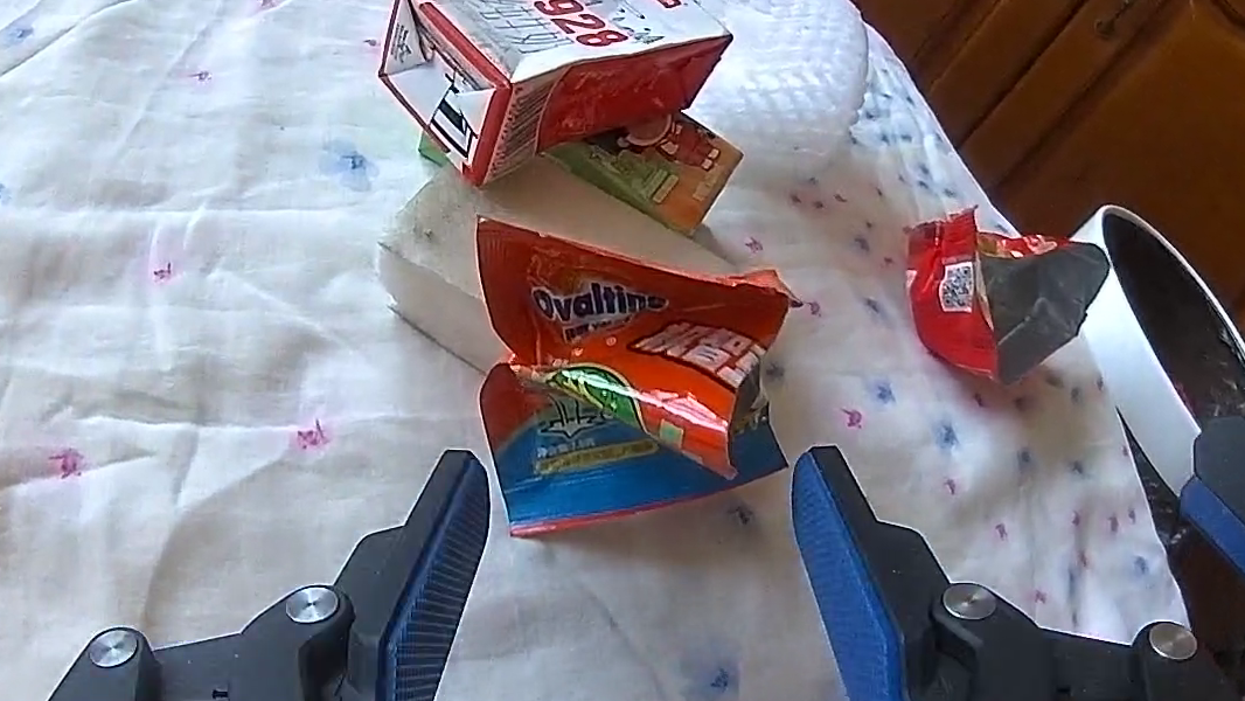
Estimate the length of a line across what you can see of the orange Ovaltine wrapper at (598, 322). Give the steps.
True span ≈ 5.1 cm
Opposite edges: (482, 282), (758, 377)
Span in the image = √((758 - 482)² + (377 - 282)²) = 292 px
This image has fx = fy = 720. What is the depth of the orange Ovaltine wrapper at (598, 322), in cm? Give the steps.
Depth = focal length · true span / span in the image = 720 · 5.1 / 292 = 12.6 cm
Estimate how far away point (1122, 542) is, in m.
0.23
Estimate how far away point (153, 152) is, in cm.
16.8
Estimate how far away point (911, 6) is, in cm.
70.4
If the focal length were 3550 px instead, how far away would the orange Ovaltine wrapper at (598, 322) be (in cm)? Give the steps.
Depth = focal length · true span / span in the image = 3550 · 5.1 / 292 = 62.0 cm
